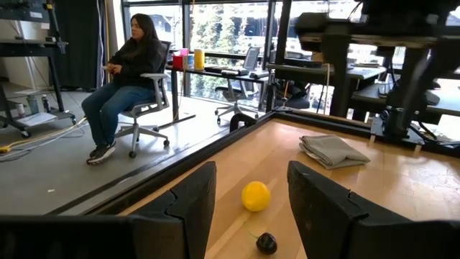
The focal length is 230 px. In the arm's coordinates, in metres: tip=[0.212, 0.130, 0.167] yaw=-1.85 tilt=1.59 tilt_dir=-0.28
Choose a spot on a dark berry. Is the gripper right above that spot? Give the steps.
Dark berry: at (267, 243)
Where the gripper would land: below the image
Error right in the image ≈ 0.044 m
Error up in the image ≈ 0.125 m
Image right, in the arm's axes = (cos(yaw), sin(yaw)) = (cos(-1.85), sin(-1.85)) = (-0.276, -0.961)
Image up, in the arm's axes = (-sin(yaw), cos(yaw)) = (0.961, -0.276)
Move = error right × image right + error up × image up = 0.044 × (-0.276, -0.961) + 0.125 × (0.961, -0.276) = (0.108, -0.077) m
Goal = tip + move = (0.212, 0.130) + (0.108, -0.077) = (0.320, 0.053) m
Distance to move = √(0.108² + (-0.077)²) = 0.133 m
Lined up (within 0.02 m)? 0.133 ≥ 0.02, so no
